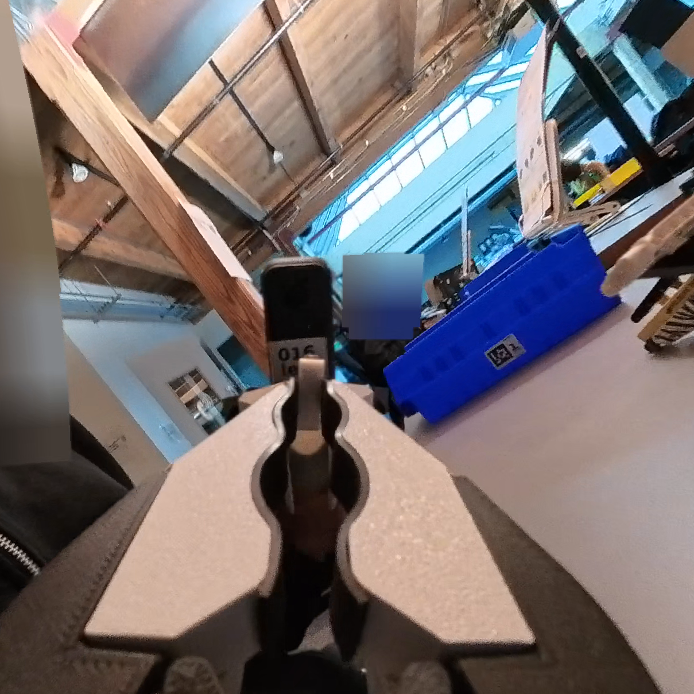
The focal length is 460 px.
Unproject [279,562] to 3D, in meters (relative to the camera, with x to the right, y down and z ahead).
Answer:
(-0.011, 0.036, 0.069)

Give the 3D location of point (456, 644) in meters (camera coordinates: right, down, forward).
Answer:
(0.015, 0.041, 0.058)

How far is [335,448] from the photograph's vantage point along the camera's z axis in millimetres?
102

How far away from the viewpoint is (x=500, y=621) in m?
0.06

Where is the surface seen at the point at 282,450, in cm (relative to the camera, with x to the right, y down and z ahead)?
(-1.5, 2.5, 10.0)

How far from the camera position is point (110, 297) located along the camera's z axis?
470.9 cm

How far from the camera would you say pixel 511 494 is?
30.4cm

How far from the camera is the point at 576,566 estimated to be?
199mm

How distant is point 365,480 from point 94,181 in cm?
470.5

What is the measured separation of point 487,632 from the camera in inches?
2.38

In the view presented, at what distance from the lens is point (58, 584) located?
0.204 feet

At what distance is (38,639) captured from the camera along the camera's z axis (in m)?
0.05

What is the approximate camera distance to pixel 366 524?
0.257 ft
